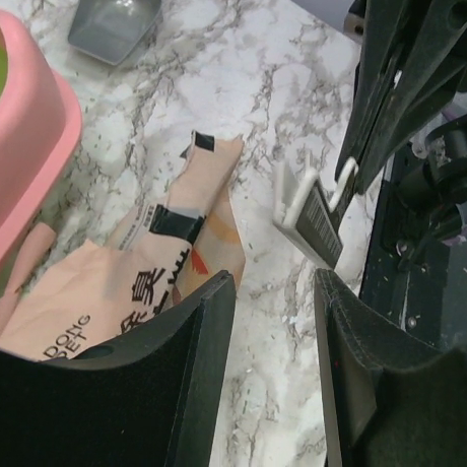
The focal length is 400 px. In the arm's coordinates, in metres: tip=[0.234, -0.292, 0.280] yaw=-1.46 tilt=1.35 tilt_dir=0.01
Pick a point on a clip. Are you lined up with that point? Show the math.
Clip: at (310, 218)
Spot straight below the gripper: (169, 365)
Offset right in the image ≈ 0.012 m
Offset up in the image ≈ 0.023 m
Image right, in the arm's axes = (cos(yaw), sin(yaw)) = (cos(-1.46), sin(-1.46)) = (0.111, -0.994)
Image up, in the arm's axes = (-sin(yaw), cos(yaw)) = (0.994, 0.111)
Move = offset right × image right + offset up × image up = 0.012 × (0.111, -0.994) + 0.023 × (0.994, 0.111) = (0.024, -0.009) m
New position = tip + move = (0.234, -0.292) + (0.024, -0.009) = (0.258, -0.301) m
Length of the move = √(0.024² + (-0.009)²) = 0.026 m
Lined up (within 0.02 m)? 0.026 ≥ 0.02, so no
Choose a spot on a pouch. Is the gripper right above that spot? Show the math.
Pouch: at (118, 294)
Spot straight below the gripper: (169, 365)
Offset right in the image ≈ -0.053 m
Offset up in the image ≈ 0.023 m
Image right, in the arm's axes = (cos(yaw), sin(yaw)) = (cos(-1.46), sin(-1.46)) = (0.111, -0.994)
Image up, in the arm's axes = (-sin(yaw), cos(yaw)) = (0.994, 0.111)
Move = offset right × image right + offset up × image up = -0.053 × (0.111, -0.994) + 0.023 × (0.994, 0.111) = (0.017, 0.055) m
New position = tip + move = (0.234, -0.292) + (0.017, 0.055) = (0.251, -0.237) m
Length of the move = √(0.017² + 0.055²) = 0.058 m
Lined up (within 0.02 m)? 0.058 ≥ 0.02, so no
